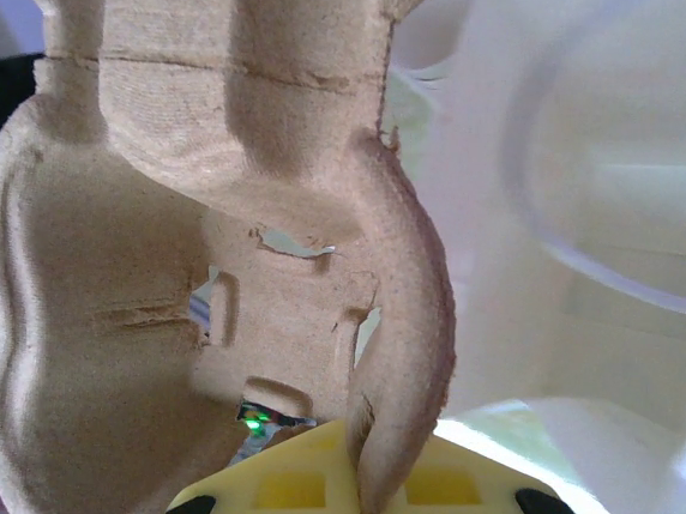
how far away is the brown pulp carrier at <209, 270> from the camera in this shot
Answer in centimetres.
Around 12.3 cm
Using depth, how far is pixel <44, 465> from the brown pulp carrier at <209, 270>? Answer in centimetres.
Around 5.7 cm
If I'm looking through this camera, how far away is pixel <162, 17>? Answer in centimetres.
Around 7.1 cm
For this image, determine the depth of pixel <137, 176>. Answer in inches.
Around 4.1 in
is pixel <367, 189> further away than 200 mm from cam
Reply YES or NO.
NO
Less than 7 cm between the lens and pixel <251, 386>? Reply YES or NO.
NO
